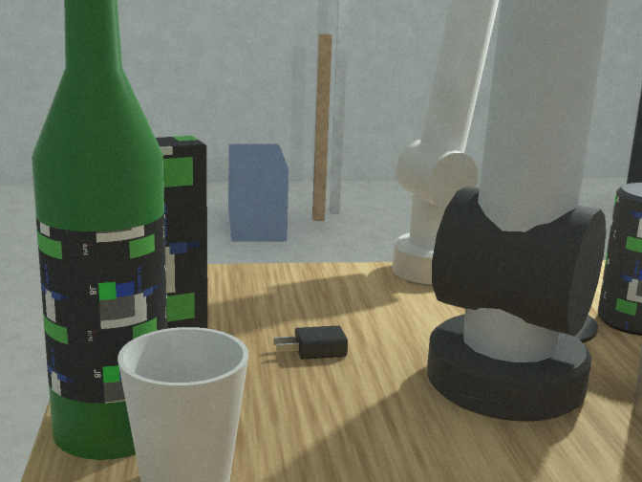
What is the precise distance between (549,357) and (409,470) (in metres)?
0.147

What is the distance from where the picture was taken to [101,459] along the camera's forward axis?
20.46 inches

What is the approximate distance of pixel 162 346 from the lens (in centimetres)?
50.0

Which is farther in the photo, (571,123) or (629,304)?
(629,304)

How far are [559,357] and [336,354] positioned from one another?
6.68 inches

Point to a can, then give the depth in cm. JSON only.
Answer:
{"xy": [636, 247], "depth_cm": 70.7}

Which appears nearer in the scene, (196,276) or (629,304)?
(196,276)

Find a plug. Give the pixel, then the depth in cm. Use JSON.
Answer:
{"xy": [314, 342], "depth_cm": 65.6}

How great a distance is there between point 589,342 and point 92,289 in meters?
0.431

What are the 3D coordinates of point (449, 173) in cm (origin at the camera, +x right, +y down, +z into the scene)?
(12.1, -6.3, 78.8)

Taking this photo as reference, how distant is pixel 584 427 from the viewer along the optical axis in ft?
1.902

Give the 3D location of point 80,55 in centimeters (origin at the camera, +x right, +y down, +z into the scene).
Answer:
(-13.4, -10.3, 46.3)

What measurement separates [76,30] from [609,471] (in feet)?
1.370

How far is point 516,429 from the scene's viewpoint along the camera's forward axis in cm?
57.4

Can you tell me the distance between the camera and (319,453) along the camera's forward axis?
536mm

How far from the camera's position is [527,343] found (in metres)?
0.589

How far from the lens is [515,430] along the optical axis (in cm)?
57.3

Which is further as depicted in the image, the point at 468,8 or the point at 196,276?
the point at 468,8

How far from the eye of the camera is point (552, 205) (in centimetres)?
55.9

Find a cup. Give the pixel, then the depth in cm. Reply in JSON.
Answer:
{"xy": [183, 413], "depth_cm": 44.5}
